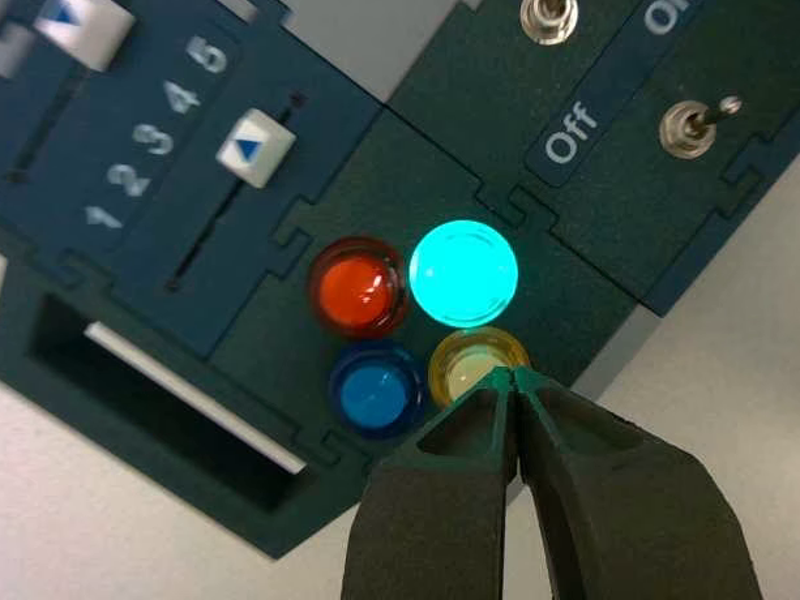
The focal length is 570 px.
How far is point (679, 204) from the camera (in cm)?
17.6
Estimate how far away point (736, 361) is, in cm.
27.3
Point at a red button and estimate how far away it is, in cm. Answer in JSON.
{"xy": [358, 291], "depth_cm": 17.0}
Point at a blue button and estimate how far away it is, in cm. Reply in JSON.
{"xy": [377, 389], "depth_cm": 17.7}
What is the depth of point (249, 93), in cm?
16.8
